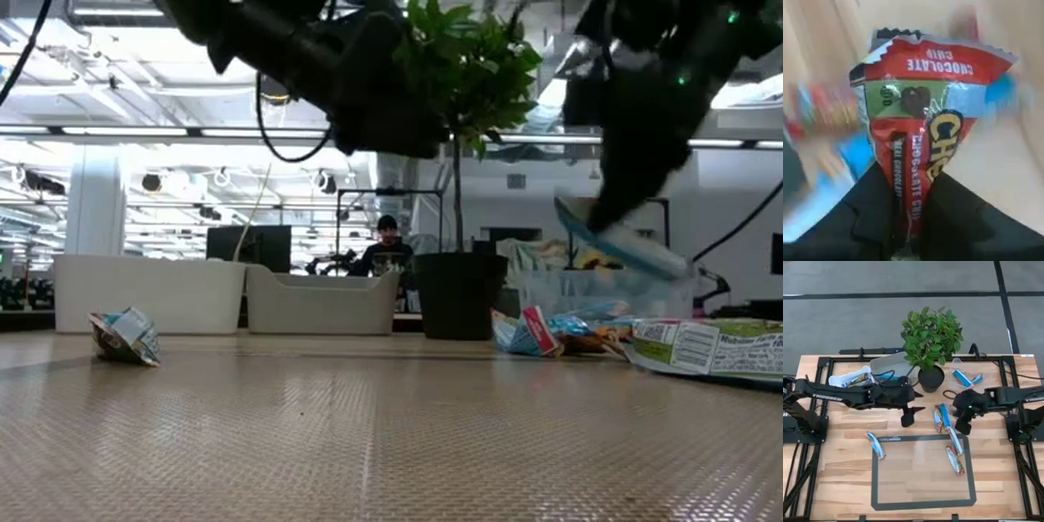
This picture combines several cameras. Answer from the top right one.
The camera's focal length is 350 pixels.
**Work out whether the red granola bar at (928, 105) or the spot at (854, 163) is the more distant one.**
The spot at (854, 163).

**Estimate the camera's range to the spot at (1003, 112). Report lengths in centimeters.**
23cm.

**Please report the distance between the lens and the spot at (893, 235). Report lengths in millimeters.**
87mm.

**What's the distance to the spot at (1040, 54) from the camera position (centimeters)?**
23cm.

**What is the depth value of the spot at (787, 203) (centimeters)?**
21cm.

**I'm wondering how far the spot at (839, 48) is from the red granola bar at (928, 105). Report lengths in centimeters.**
16cm.

